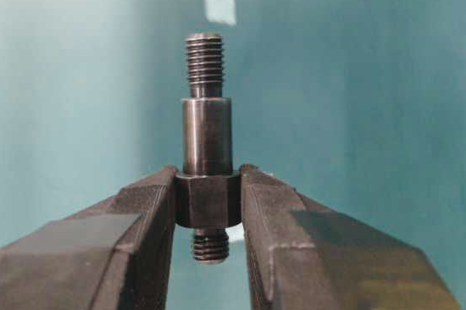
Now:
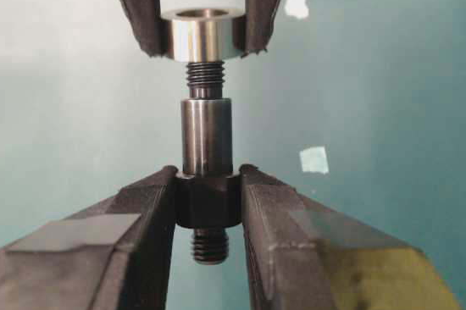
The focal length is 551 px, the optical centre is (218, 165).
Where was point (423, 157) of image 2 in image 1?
[334, 23]
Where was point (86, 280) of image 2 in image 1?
on the gripper
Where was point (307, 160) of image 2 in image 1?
[214, 17]
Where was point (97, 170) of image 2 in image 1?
out of view
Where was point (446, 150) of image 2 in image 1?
[358, 17]
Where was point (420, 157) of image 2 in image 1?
[331, 24]
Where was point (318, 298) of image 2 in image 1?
on the gripper
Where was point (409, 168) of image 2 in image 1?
[318, 35]
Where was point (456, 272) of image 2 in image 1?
[344, 145]
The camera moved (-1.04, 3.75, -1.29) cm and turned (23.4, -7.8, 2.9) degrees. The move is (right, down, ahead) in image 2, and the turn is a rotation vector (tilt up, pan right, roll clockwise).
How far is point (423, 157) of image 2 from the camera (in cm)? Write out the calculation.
In image 1: (334, 23)
Lens distortion: small
Corrected for the turn = (334, 23) rotated by (-23.4, 7.8, -2.9) degrees = (411, 243)
Parallax in y = 243 - 157 = 86 px
Pixels from centre = 243 - 165 = 78 px
Depth = (focal length · move down - pixels from centre · move ahead) / parallax = (551 · 3.75 - 78 · (-1.29)) / 86 = (2066.25 - (-100.62)) / 86 = 2166.87 / 86 = 25.2 cm
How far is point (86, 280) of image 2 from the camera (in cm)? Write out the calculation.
In image 1: it moves with the camera, so can't triangulate
Depth ≈ 7.3 cm
